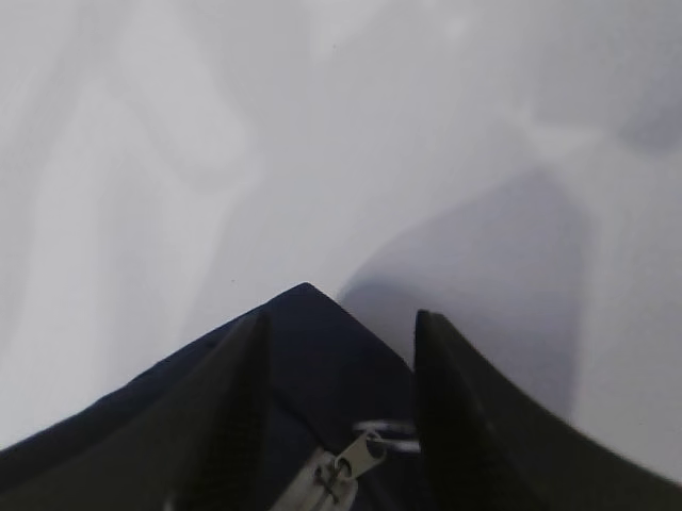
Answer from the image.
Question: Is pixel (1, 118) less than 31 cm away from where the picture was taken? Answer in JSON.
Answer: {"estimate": false}

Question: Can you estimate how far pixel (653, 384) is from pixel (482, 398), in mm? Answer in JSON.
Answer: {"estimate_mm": 156}

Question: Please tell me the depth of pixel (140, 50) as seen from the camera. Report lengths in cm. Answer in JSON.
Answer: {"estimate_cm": 41.4}

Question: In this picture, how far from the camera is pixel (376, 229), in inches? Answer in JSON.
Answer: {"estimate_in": 10.8}

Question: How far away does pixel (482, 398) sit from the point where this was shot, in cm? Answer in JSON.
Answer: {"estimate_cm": 8.2}

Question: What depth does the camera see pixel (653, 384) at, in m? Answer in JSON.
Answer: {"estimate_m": 0.201}

